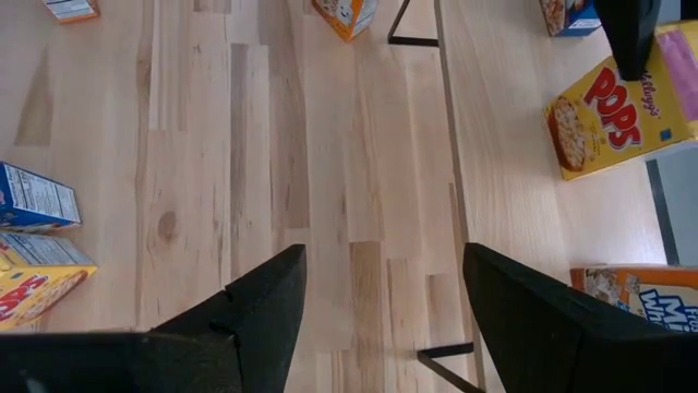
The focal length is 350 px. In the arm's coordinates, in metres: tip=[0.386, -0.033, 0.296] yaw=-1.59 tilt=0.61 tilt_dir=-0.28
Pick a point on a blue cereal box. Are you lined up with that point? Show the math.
Blue cereal box: pixel (565, 16)
Where the gripper would land if lowered vertically: (315, 273)
Offset right in the picture ≈ 0.208 m
Offset up in the picture ≈ 0.229 m
Picture right, in the arm's axes = (cos(yaw), sin(yaw)) = (cos(-1.59), sin(-1.59)) = (-0.019, -1.000)
Picture up, in the arm's axes = (-sin(yaw), cos(yaw)) = (1.000, -0.019)
Move = offset right * picture right + offset up * picture up = 0.208 * (-0.019, -1.000) + 0.229 * (1.000, -0.019) = (0.225, -0.212) m
New position = tip + move = (0.386, -0.033) + (0.225, -0.212) = (0.611, -0.245) m
Distance to move = sqrt(0.225^2 + (-0.212)^2) = 0.309 m
Lined up (within 0.02 m)? 0.309 >= 0.02, so no
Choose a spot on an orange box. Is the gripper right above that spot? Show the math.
Orange box: pixel (650, 289)
Where the gripper would land if lowered vertically: (315, 273)
Offset right in the picture ≈ 0.204 m
Offset up in the picture ≈ -0.013 m
Picture right, in the arm's axes = (cos(yaw), sin(yaw)) = (cos(-1.59), sin(-1.59)) = (-0.019, -1.000)
Picture up, in the arm's axes = (-sin(yaw), cos(yaw)) = (1.000, -0.019)
Move = offset right * picture right + offset up * picture up = 0.204 * (-0.019, -1.000) + (-0.013) * (1.000, -0.019) = (-0.017, -0.204) m
New position = tip + move = (0.386, -0.033) + (-0.017, -0.204) = (0.369, -0.237) m
Distance to move = sqrt((-0.017)^2 + (-0.204)^2) = 0.205 m
Lined up (within 0.02 m)? 0.205 >= 0.02, so no
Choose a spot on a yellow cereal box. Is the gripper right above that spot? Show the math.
Yellow cereal box: pixel (616, 119)
Where the gripper would land if lowered vertically: (315, 273)
Offset right in the picture ≈ 0.192 m
Offset up in the picture ≈ 0.104 m
Picture right, in the arm's axes = (cos(yaw), sin(yaw)) = (cos(-1.59), sin(-1.59)) = (-0.019, -1.000)
Picture up, in the arm's axes = (-sin(yaw), cos(yaw)) = (1.000, -0.019)
Move = offset right * picture right + offset up * picture up = 0.192 * (-0.019, -1.000) + 0.104 * (1.000, -0.019) = (0.100, -0.194) m
New position = tip + move = (0.386, -0.033) + (0.100, -0.194) = (0.486, -0.227) m
Distance to move = sqrt(0.100^2 + (-0.194)^2) = 0.218 m
Lined up (within 0.02 m)? 0.218 >= 0.02, so no
